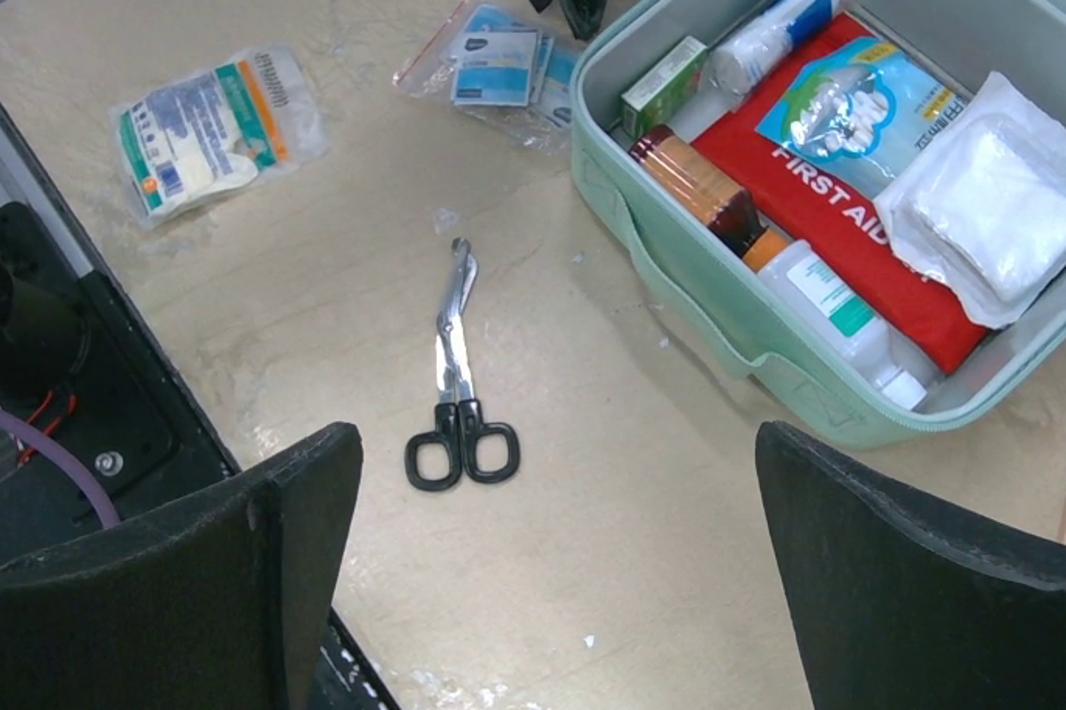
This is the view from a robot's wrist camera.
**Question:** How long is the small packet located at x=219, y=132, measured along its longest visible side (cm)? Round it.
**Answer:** 13 centimetres

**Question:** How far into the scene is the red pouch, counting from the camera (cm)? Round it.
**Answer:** 38 centimetres

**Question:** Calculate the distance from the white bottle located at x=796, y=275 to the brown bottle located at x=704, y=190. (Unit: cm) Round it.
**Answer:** 6 centimetres

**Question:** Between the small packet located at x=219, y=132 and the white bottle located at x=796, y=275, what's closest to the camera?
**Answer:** the white bottle

